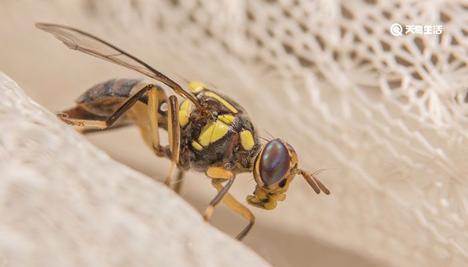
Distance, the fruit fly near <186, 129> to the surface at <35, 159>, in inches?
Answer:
0.4 inches
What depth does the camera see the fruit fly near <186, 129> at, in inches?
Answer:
1.4 inches
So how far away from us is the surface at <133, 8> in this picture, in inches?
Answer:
1.8 inches
